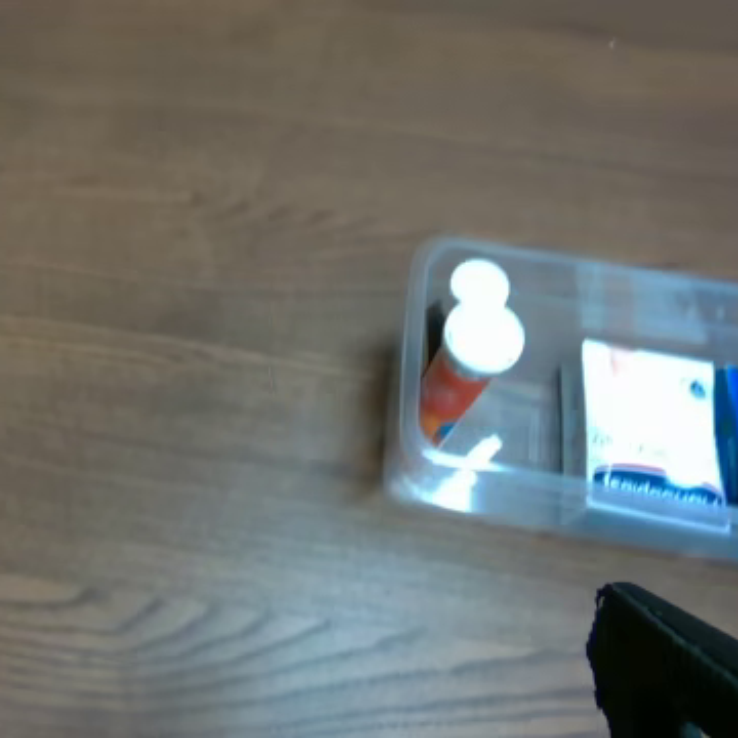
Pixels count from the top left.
<question>Tell me which way, left or right, the TCP should go for the white cap at x=484, y=329.
(1) right (2) left</question>
<answer>(1)</answer>
<question>The container at x=495, y=478 is to the right of the end effector, true?
(1) Yes (2) No</question>
<answer>(1)</answer>
<question>In the approach direction, what's the distance between the fingertips and the container at x=495, y=478?
(1) 11.5cm (2) 18.8cm</question>
<answer>(2)</answer>
<question>How far ahead of your fingertips is the white cap at x=484, y=329, counting only the way the gripper faces?
(1) 12.5cm (2) 5.2cm (3) 8.1cm (4) 19.5cm</question>
<answer>(4)</answer>
